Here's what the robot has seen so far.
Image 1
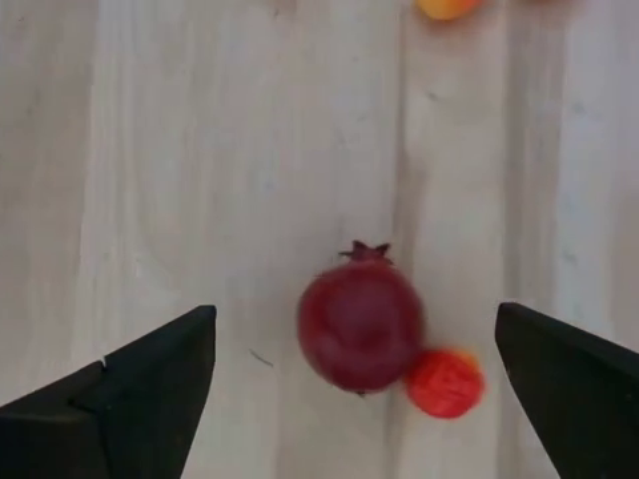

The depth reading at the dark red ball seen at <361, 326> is 14.3 centimeters.
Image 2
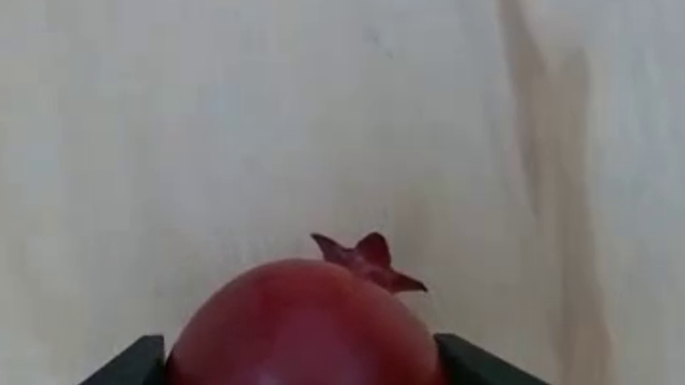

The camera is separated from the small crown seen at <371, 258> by 12.7 centimeters.
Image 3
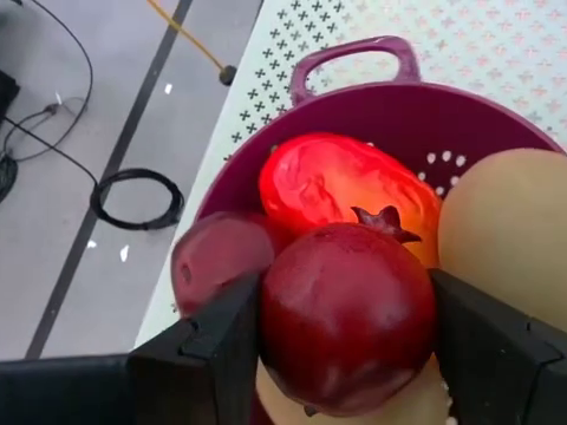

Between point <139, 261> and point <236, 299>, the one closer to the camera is point <236, 299>.
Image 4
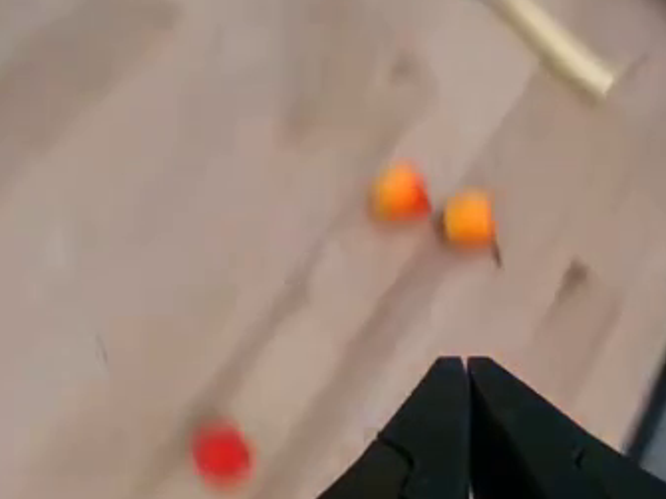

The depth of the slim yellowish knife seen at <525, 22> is 44.0 centimeters.
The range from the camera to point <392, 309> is 37.3 centimeters.
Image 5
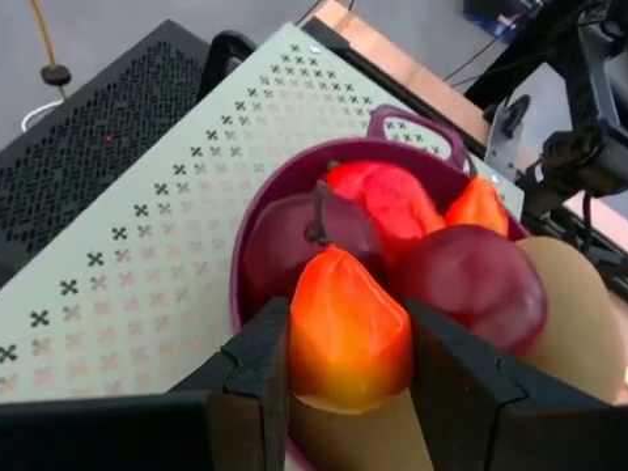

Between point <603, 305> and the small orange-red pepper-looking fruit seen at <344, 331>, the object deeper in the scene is point <603, 305>.
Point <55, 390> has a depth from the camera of 15.1 centimeters.
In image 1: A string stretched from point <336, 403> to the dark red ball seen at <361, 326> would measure 5.9 centimeters.
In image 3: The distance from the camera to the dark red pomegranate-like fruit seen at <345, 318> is 8.2 centimeters.
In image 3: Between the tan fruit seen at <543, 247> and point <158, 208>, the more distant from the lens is point <158, 208>.
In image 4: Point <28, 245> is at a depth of 33.2 centimeters.
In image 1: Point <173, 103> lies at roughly 19.5 centimeters from the camera.
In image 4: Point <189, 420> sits 33.1 centimeters from the camera.
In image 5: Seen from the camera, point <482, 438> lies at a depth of 6.4 centimeters.
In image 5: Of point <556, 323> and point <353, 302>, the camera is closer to point <353, 302>.
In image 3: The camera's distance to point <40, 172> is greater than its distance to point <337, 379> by 175.3 centimeters.
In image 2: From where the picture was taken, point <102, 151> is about 13.2 centimeters away.
